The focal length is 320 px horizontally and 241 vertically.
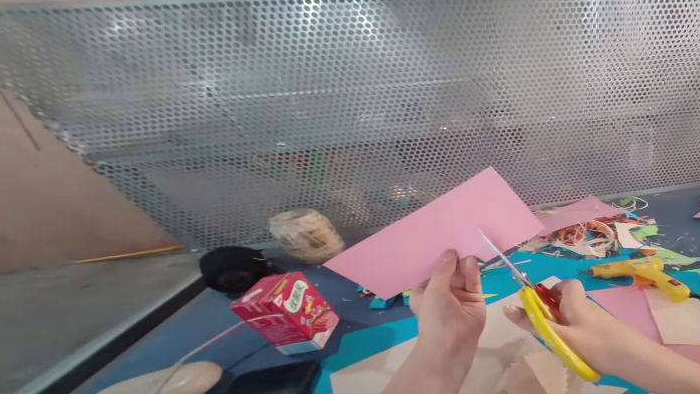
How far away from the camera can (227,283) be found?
2.135 feet

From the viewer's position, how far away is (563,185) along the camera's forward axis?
62.1 cm

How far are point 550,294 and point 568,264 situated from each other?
0.648ft

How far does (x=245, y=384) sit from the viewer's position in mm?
412

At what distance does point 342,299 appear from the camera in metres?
0.541

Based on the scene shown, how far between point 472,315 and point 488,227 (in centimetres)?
10.9

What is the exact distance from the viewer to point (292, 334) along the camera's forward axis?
1.385 feet

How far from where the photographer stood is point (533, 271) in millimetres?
413

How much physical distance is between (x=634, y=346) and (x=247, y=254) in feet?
2.152

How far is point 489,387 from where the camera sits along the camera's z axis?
0.255m

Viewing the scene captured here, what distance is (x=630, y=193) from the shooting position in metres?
0.573

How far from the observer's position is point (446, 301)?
274mm

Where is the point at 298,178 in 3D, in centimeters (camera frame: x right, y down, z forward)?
(-8.5, -4.4, 78.1)

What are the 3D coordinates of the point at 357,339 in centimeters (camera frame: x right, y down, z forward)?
(-0.3, 22.7, 42.7)

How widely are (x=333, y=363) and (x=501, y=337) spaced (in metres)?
0.188

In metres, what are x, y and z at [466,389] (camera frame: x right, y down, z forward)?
(0.084, 0.234, 0.268)
